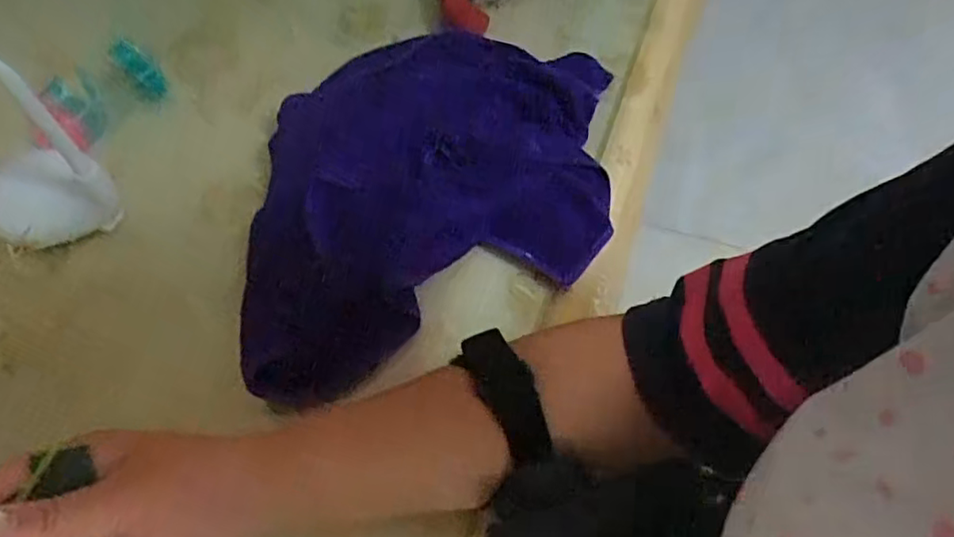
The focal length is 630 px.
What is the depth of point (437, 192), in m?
0.387
